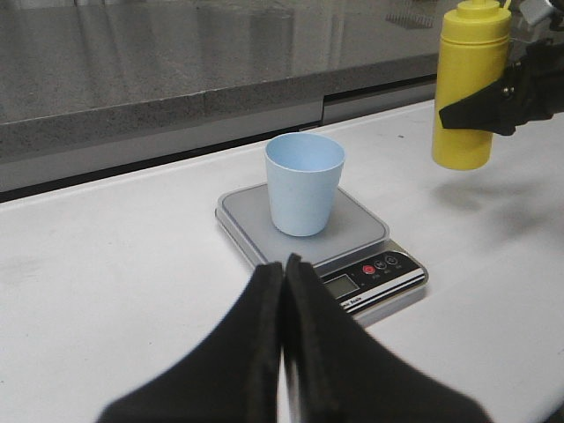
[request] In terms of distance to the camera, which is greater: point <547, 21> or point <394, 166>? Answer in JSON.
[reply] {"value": "point <394, 166>"}
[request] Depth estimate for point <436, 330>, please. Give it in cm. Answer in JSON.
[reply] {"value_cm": 38.5}
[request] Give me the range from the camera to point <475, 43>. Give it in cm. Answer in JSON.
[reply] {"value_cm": 39.8}
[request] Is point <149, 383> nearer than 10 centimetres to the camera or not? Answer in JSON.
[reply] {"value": true}
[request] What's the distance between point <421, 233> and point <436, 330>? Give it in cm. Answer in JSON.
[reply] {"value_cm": 13.9}
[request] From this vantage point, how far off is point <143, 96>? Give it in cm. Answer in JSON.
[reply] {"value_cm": 56.1}
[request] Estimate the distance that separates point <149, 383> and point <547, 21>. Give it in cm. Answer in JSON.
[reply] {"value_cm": 44.2}
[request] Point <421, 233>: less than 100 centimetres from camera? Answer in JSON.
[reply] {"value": true}
